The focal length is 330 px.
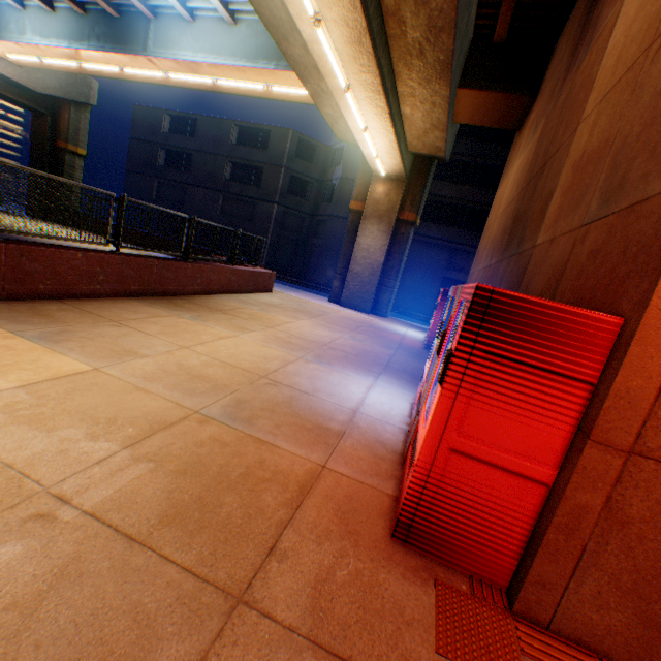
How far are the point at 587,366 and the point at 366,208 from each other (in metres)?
14.4

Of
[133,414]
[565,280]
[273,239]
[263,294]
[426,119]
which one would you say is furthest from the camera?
[273,239]

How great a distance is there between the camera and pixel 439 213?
995 inches

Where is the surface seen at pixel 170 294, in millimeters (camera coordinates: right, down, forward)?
(-4304, -961, 8914)

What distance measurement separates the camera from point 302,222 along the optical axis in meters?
30.2

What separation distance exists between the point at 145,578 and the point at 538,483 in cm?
248

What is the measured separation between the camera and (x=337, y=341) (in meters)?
8.66

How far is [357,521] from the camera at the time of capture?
105 inches

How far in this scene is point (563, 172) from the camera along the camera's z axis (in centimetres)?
418

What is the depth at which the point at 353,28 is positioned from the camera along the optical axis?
6.20 metres

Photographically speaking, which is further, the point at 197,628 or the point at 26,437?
the point at 26,437

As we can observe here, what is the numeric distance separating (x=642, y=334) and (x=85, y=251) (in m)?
8.16

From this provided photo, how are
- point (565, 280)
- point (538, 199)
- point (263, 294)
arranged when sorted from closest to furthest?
1. point (565, 280)
2. point (538, 199)
3. point (263, 294)

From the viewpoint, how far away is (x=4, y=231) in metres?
5.67

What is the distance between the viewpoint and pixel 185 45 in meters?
12.1

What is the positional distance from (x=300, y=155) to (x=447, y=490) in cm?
3119

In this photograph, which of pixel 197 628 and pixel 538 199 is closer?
pixel 197 628

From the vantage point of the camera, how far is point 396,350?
30.7 ft

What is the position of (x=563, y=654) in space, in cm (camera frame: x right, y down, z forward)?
(141, 197, 201)

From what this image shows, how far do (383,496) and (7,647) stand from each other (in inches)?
97.7

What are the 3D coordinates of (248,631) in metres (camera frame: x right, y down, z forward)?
(-0.43, 1.56, 1.71)

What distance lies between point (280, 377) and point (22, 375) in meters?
3.02

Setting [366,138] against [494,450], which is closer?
[494,450]
